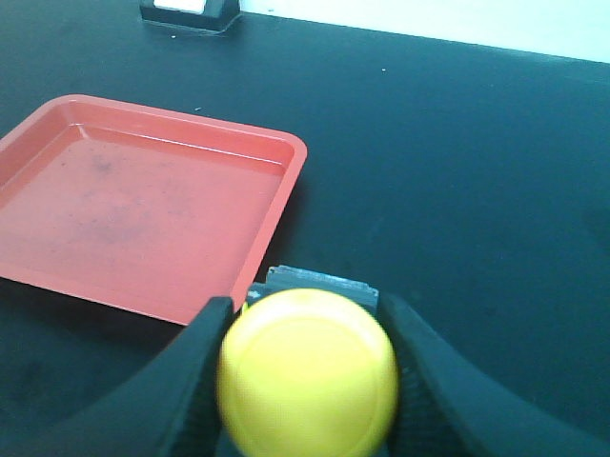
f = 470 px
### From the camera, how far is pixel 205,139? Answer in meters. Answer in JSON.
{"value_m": 0.560}

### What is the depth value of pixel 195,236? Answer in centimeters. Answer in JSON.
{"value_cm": 46.8}

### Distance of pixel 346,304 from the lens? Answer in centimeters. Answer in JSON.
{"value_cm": 10.3}

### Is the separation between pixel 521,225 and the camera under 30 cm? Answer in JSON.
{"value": false}

